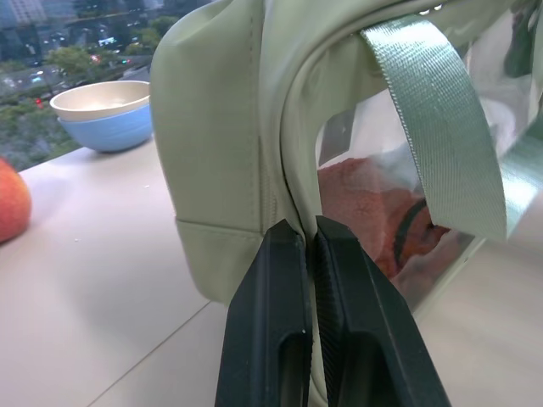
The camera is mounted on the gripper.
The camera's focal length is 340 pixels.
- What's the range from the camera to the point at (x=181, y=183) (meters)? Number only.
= 0.13
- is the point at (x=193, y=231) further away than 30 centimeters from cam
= nope
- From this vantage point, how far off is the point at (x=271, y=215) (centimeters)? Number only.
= 11
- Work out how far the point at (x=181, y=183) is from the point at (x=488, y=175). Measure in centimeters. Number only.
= 10
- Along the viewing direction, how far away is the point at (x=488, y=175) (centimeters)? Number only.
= 9
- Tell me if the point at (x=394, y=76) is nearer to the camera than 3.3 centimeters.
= nope
